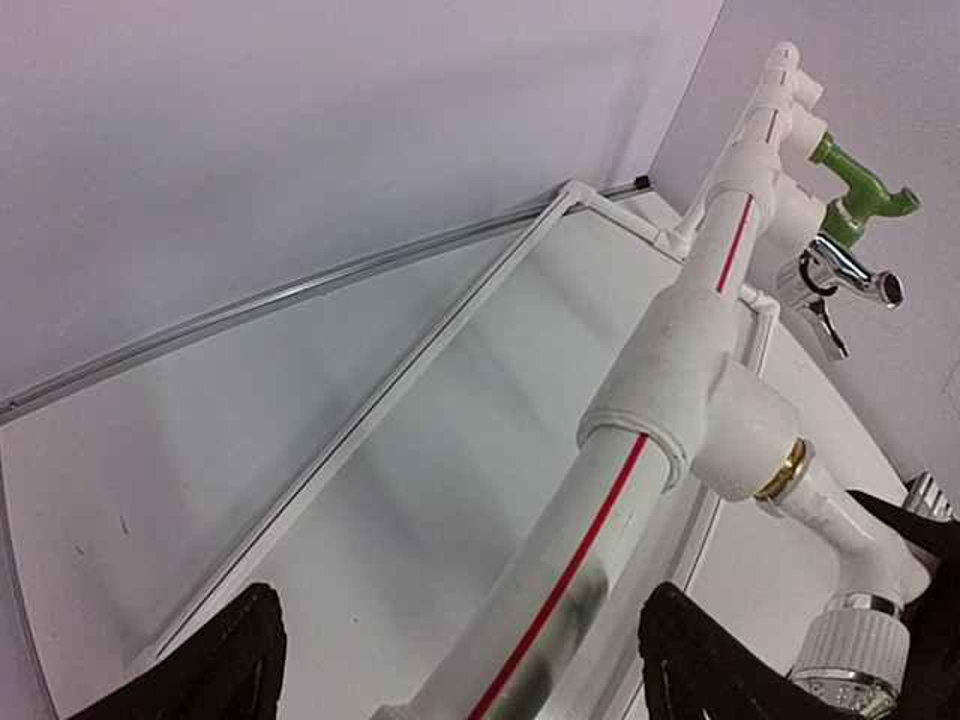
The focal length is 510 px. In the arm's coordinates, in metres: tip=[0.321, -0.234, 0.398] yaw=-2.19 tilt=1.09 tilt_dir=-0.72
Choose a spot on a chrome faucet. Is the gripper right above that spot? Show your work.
Chrome faucet: at (825, 269)
Spot straight below the gripper: (457, 618)
Gap right in the image ≈ 0.202 m
Gap up in the image ≈ 0.158 m
Image right, in the arm's axes = (cos(yaw), sin(yaw)) = (cos(-2.19), sin(-2.19)) = (-0.580, -0.814)
Image up, in the arm's axes = (-sin(yaw), cos(yaw)) = (0.814, -0.580)
Move = gap right × image right + gap up × image up = 0.202 × (-0.580, -0.814) + 0.158 × (0.814, -0.580) = (0.011, -0.256) m
Target = tip + move = (0.321, -0.234) + (0.011, -0.256) = (0.332, -0.490) m
Distance to move = √(0.011² + (-0.256)²) = 0.256 m
Lined up (within 0.02 m)? 0.256 ≥ 0.02, so no
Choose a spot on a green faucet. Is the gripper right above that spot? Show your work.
Green faucet: at (867, 198)
Spot straight below the gripper: (457, 618)
Gap right in the image ≈ 0.313 m
Gap up in the image ≈ 0.256 m
Image right, in the arm's axes = (cos(yaw), sin(yaw)) = (cos(-2.19), sin(-2.19)) = (-0.580, -0.814)
Image up, in the arm's axes = (-sin(yaw), cos(yaw)) = (0.814, -0.580)
Move = gap right × image right + gap up × image up = 0.313 × (-0.580, -0.814) + 0.256 × (0.814, -0.580) = (0.027, -0.403) m
Target = tip + move = (0.321, -0.234) + (0.027, -0.403) = (0.348, -0.637) m
Distance to move = √(0.027² + (-0.403)²) = 0.404 m
Lined up (within 0.02 m)? 0.404 ≥ 0.02, so no
